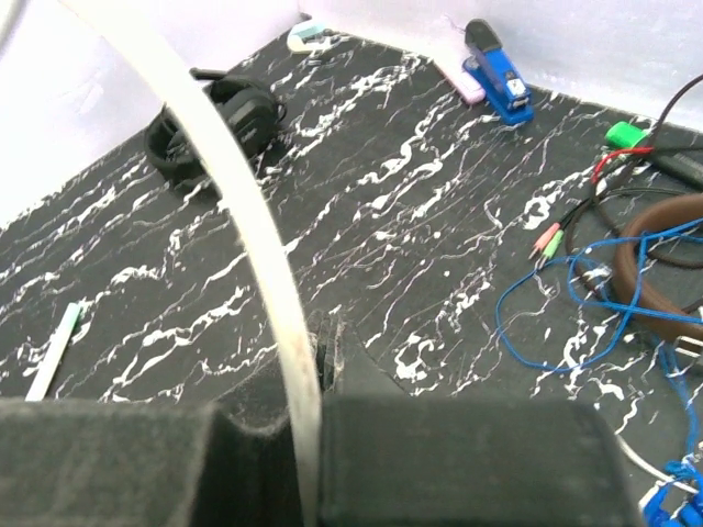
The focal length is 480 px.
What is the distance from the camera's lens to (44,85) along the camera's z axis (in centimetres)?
63.5

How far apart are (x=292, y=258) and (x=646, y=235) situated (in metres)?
0.321

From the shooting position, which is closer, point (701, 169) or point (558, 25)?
point (701, 169)

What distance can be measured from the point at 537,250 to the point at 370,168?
0.216 meters

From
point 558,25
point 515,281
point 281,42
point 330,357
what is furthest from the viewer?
point 281,42

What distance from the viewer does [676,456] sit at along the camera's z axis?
1.021 ft

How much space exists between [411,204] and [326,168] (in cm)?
12.6

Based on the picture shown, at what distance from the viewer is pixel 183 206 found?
1.928 ft

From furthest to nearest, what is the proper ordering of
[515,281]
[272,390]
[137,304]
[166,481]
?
[137,304], [515,281], [272,390], [166,481]

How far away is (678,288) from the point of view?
0.383 m

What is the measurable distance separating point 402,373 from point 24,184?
61.1 cm

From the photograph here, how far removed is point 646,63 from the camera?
1.634 feet

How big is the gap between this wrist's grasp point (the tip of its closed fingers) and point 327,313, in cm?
29.6

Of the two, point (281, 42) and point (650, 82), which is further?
point (281, 42)

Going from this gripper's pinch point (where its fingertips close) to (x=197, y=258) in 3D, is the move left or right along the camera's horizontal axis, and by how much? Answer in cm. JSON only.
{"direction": "left", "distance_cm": 16.3}

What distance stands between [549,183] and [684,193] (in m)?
0.117

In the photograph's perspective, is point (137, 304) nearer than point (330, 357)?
No

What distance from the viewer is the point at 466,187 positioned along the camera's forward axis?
50.5 cm

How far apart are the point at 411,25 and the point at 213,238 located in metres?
0.425

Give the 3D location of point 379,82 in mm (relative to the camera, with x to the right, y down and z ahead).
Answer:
(39, -251, 664)

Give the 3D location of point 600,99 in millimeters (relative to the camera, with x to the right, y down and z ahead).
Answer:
(286, -189, 545)

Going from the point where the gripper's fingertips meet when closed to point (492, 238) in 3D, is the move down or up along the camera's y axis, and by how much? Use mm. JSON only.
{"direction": "up", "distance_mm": 43}

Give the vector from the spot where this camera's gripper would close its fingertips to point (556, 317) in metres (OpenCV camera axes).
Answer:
(0.176, 0.026, 0.242)

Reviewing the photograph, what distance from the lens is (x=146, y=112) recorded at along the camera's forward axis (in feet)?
2.410

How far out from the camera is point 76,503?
0.029 m

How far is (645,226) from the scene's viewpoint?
387 millimetres

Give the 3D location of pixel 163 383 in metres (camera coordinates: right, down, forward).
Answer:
(-0.173, 0.110, 0.434)
